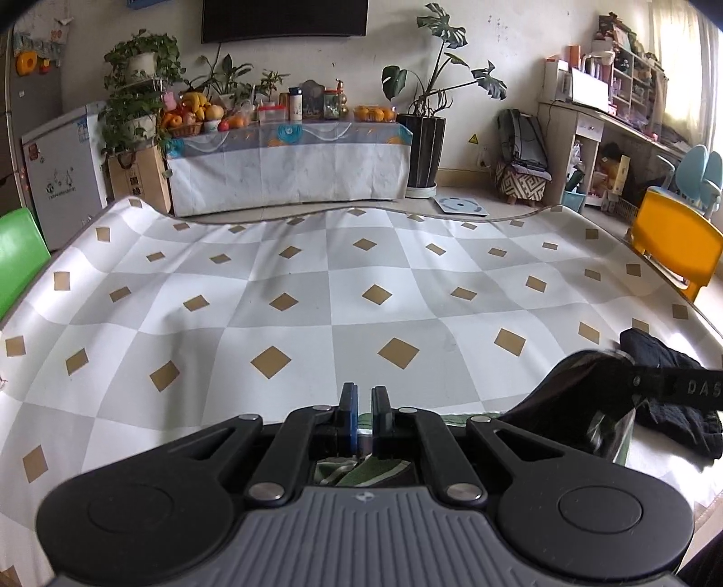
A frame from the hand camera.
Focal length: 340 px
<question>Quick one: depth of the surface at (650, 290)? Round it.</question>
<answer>It's 24 in away.</answer>
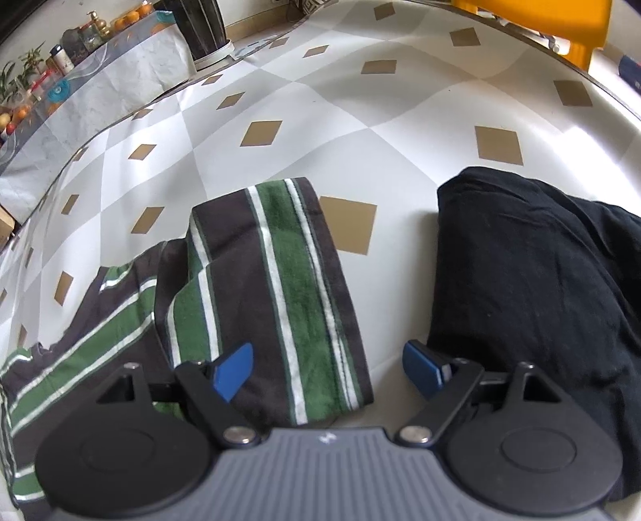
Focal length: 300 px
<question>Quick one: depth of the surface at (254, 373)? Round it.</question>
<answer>It's 7 in away.</answer>
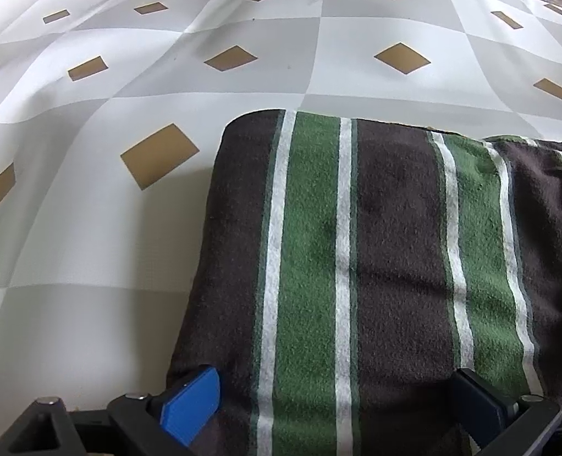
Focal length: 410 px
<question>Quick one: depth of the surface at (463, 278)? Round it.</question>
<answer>It's 6 in away.</answer>
